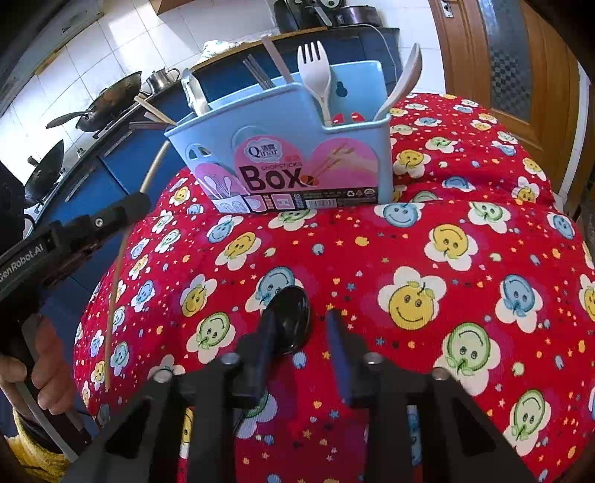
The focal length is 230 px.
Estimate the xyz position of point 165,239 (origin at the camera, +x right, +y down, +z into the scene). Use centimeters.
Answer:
(-16.3, -2.3, 24.7)

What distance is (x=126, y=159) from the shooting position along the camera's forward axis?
496 mm

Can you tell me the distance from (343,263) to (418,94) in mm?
401

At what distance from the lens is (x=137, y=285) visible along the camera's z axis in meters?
0.216

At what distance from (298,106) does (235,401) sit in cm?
15.5

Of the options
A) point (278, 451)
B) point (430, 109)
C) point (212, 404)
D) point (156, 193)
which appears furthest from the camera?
point (156, 193)

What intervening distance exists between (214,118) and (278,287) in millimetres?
132

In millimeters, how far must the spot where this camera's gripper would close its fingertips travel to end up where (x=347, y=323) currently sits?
27

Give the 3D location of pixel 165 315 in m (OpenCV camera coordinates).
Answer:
(-0.118, 0.051, 0.173)

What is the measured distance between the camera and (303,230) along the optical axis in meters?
0.174

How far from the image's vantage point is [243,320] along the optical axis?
144 mm

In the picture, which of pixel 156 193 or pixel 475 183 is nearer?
pixel 475 183

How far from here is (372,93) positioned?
0.462 feet

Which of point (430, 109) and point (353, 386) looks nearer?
point (353, 386)

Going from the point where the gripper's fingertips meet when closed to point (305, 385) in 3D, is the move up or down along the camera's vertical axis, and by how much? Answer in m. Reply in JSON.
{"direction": "down", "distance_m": 0.030}

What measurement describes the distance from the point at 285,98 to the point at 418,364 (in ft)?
0.551

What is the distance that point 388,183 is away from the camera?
0.162m

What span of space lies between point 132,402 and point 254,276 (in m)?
0.121

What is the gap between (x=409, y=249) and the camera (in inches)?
5.30

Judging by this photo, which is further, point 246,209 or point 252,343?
point 246,209

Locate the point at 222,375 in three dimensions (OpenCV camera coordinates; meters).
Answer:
(-0.026, 0.041, 0.069)

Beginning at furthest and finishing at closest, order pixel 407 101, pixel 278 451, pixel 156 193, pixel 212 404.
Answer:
pixel 156 193, pixel 407 101, pixel 278 451, pixel 212 404

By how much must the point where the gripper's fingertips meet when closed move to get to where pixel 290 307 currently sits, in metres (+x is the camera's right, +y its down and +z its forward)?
(-0.006, -0.009, -0.004)

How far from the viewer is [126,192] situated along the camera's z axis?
0.548 meters

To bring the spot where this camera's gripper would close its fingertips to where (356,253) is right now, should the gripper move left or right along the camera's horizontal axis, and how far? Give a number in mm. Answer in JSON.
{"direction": "right", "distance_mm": 37}

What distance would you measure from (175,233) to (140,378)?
0.562 ft

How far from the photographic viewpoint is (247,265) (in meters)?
0.171
